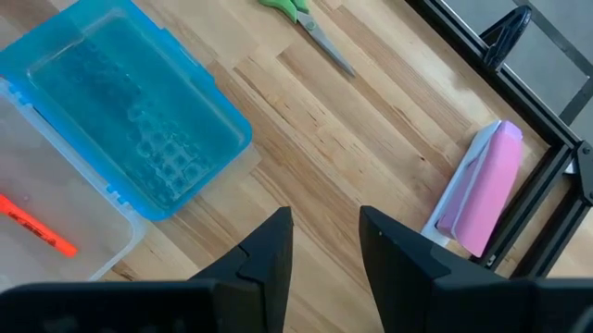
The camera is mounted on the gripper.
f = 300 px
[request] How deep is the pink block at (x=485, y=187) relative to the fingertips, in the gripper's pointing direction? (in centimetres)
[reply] 18.9 cm.
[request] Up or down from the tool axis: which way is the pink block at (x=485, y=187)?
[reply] Down.
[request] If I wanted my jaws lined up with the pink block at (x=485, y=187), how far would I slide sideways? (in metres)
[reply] Right by 0.179 m.
